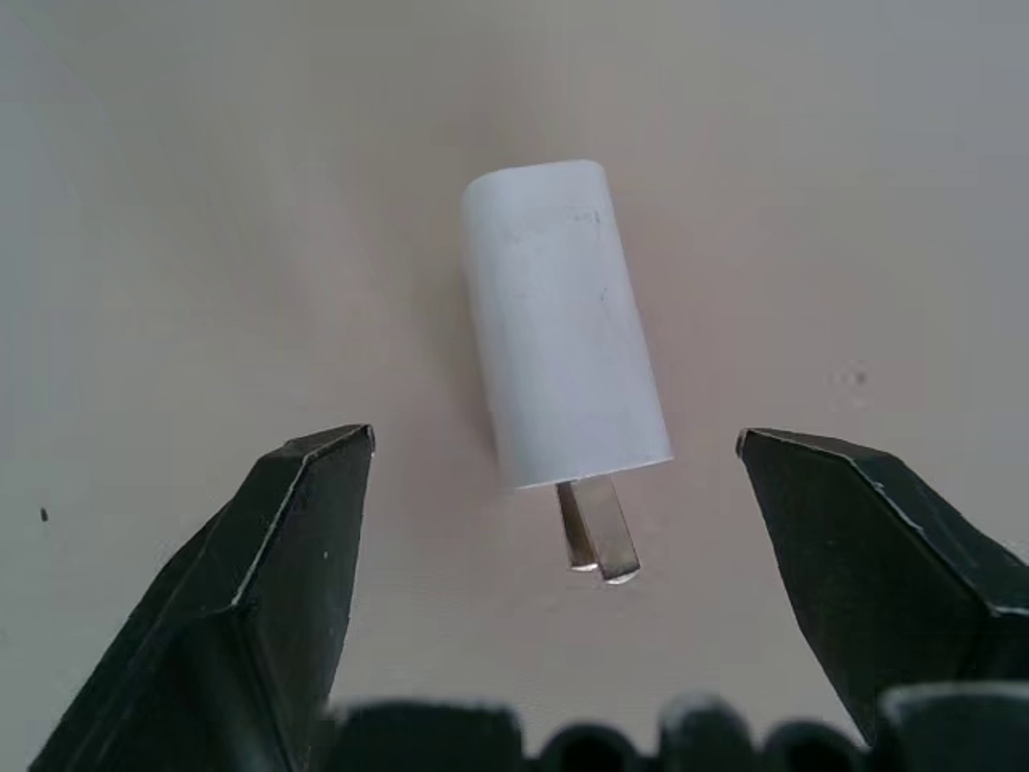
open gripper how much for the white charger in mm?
30 mm
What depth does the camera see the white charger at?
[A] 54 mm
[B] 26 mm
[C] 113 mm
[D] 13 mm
[C] 113 mm
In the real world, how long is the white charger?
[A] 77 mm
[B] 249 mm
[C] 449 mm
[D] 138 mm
[A] 77 mm
